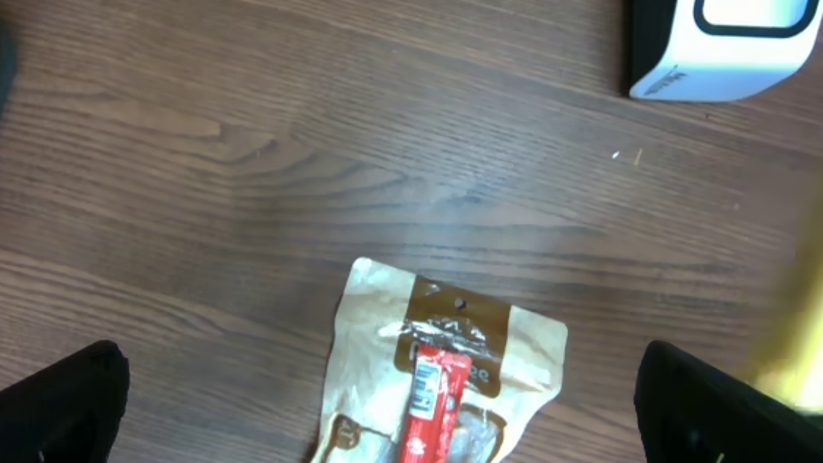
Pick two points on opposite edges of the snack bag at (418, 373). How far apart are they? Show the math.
Actual span ≈ 15.3 cm
Opposite edges: (328, 359), (554, 396)
Span in the image = √((554 - 328)² + (396 - 359)²) = 229 px
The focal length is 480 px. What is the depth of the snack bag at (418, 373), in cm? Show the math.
Depth = focal length × actual span / span in the image = 480 × 15.3 / 229 = 32.1 cm
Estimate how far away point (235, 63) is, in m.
0.334
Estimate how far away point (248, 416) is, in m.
0.324
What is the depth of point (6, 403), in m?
0.066
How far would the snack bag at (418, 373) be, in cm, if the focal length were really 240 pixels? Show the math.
Depth = focal length × actual span / span in the image = 240 × 15.3 / 229 = 16.0 cm
